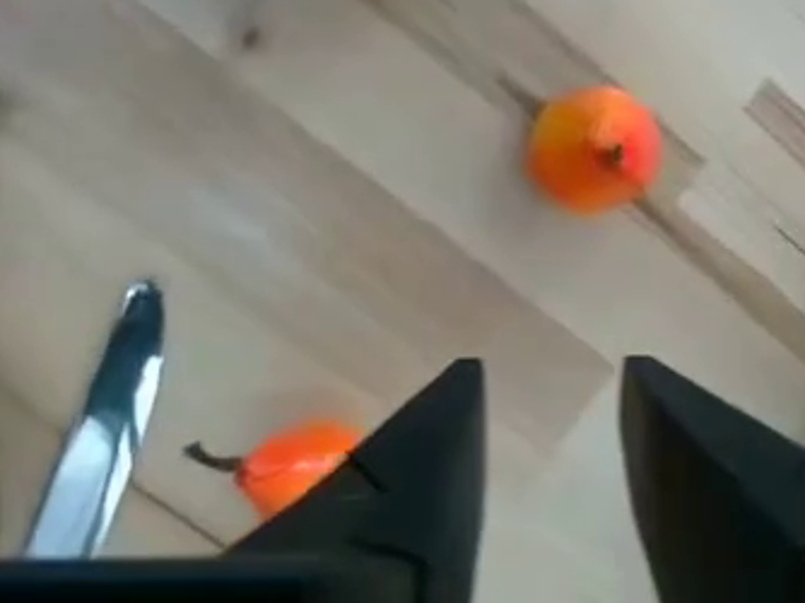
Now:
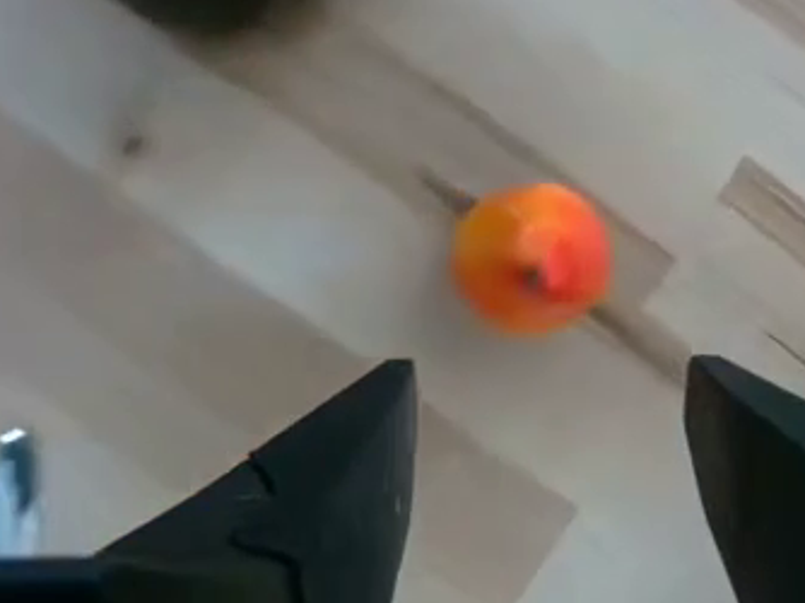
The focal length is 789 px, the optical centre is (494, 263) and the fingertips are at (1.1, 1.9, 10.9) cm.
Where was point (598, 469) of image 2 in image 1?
[634, 336]
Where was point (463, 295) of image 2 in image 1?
[534, 181]
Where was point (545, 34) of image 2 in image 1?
out of view
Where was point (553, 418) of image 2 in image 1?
[600, 291]
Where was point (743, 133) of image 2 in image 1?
[766, 57]
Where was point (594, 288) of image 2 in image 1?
[646, 177]
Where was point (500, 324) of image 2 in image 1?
[564, 207]
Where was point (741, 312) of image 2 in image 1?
[757, 209]
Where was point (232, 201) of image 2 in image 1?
[337, 91]
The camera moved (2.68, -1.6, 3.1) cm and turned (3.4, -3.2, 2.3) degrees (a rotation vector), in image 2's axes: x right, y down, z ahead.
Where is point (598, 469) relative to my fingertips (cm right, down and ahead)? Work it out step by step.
Same point in image 1: (634, 336)
Lens distortion: small
With the camera's turn undone = (634, 336) rotated by (-3.4, 3.2, -2.3) degrees = (685, 378)
Parallax in y = 378 - 469 = -91 px
Pixels from centre = 378 - 263 = 115 px
Depth = (focal length × move down - pixels from centre × move ahead) / parallax = (789 × (-1.6) - 115 × 3.1) / (-91) = (-1262.4 - 356.5) / (-91) = -1618.9 / (-91) = 17.8 cm
Right of the camera = (x - centre x) × depth / focal length = (598 - 494) × 17.8 / 789 = 2.3 cm
Down from the camera = (y - centre y) × depth / focal length = (469 - 263) × 17.8 / 789 = 4.6 cm
From the fingertips = (right, down, depth) - fingertips = (2.3, 4.6, 17.8) - (1.1, 1.9, 10.9) = (1.2, 2.7, 6.9) cm
Between the fingers? no
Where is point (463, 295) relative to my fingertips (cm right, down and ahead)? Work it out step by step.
Same point in image 1: (534, 181)
Lens distortion: small
With the camera's turn undone = (534, 181) rotated by (-3.4, 3.2, -2.3) degrees = (576, 225)
Parallax in x = 576 - 463 = 113 px
Pixels from centre = 576 - 494 = 82 px
Depth = (focal length × move right - pixels from centre × move ahead) / parallax = (789 × 2.68 - 82 × 3.1) / 113 = (2114.52 - 254.2) / 113 = 1860.32 / 113 = 16.5 cm
Right of the camera = (x - centre x) × depth / focal length = (463 - 494) × 16.5 / 789 = -0.6 cm
Down from the camera = (y - centre y) × depth / focal length = (295 - 263) × 16.5 / 789 = 0.7 cm
From the fingertips = (right, down, depth) - fingertips = (-0.6, 0.7, 16.5) - (1.1, 1.9, 10.9) = (-1.7, -1.2, 5.6) cm
Between the fingers? no
